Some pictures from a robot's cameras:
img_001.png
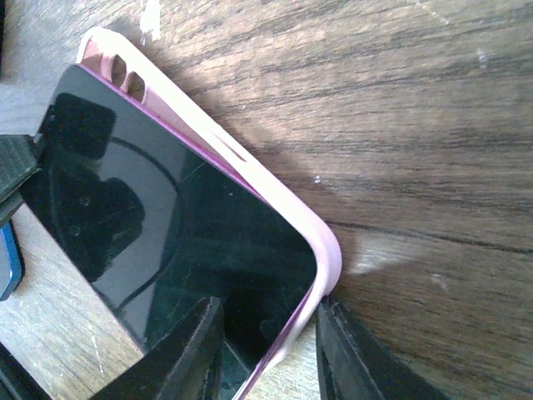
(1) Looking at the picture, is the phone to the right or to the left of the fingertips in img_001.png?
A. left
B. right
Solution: A
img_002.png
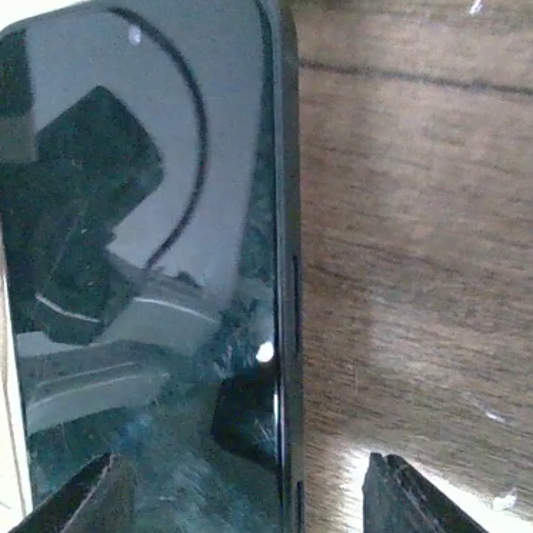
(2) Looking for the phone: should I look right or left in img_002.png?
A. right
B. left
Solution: B
